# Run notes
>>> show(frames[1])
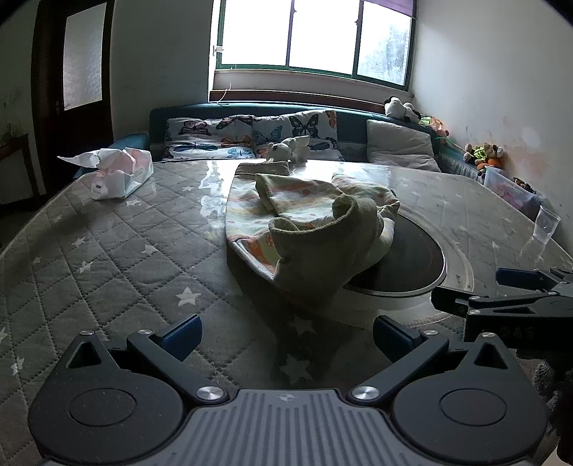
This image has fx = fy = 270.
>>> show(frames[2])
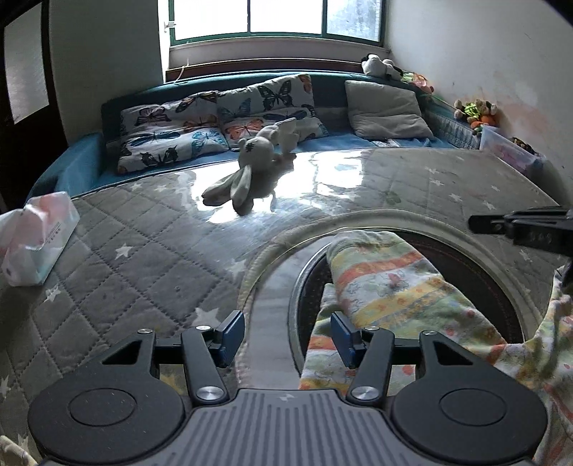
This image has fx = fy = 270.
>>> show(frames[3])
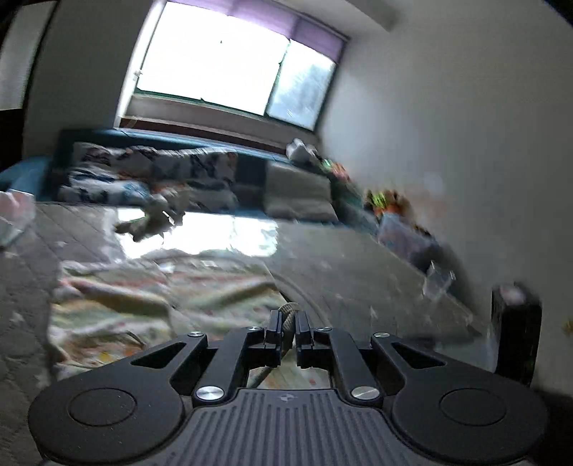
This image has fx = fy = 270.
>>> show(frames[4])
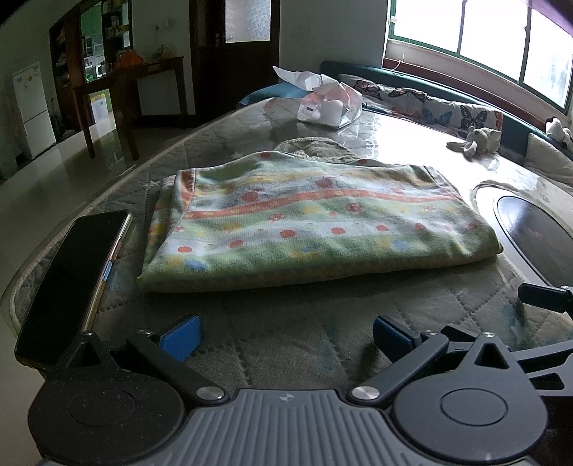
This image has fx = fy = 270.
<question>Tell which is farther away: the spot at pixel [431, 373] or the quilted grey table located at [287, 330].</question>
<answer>quilted grey table located at [287, 330]</answer>
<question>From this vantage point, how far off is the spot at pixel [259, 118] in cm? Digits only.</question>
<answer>46</answer>
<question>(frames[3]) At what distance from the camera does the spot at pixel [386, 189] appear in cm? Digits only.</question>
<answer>208</answer>
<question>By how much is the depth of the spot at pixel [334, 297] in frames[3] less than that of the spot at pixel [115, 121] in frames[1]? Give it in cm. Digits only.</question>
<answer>106</answer>
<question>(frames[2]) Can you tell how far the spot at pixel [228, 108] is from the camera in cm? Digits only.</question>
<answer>132</answer>
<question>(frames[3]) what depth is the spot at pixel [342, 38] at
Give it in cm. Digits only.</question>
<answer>231</answer>
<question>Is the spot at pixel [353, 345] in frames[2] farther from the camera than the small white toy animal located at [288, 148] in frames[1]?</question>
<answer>no</answer>
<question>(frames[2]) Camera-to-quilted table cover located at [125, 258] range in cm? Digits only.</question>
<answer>24</answer>
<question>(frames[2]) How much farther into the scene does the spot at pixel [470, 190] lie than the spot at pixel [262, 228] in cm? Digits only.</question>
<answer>9</answer>
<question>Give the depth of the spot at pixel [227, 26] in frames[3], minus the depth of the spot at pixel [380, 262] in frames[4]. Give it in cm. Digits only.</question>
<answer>170</answer>
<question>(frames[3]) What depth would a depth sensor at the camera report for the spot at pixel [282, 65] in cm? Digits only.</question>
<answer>234</answer>
